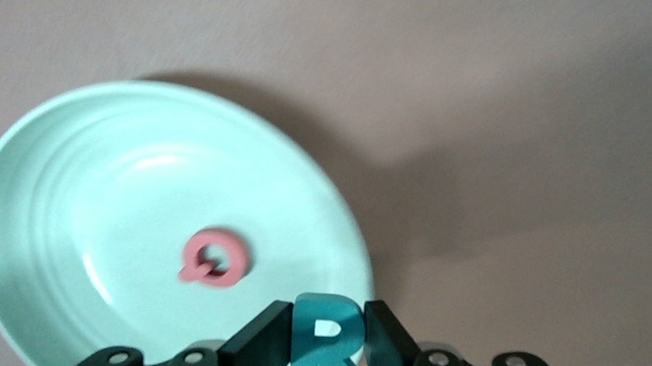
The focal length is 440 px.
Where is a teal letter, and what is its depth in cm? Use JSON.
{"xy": [326, 351], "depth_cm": 14.4}
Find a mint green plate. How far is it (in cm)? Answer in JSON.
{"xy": [116, 169], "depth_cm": 21.9}
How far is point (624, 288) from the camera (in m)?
0.223
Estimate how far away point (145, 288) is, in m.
0.241
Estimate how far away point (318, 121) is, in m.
0.208
